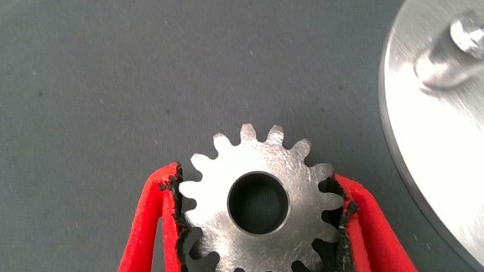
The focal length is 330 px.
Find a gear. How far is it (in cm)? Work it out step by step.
Pixel: (272, 251)
Edges: (187, 222), (339, 196)
Span in pixels = sqrt((339 - 187)^2 + (222 - 196)^2) = 154 px
Real span ≈ 3.8 cm
Depth = focal length * real span / span in pixels = 330 * 3.8 / 154 = 8.1 cm
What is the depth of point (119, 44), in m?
0.129
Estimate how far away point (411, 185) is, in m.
0.098
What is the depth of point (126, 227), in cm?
10.7
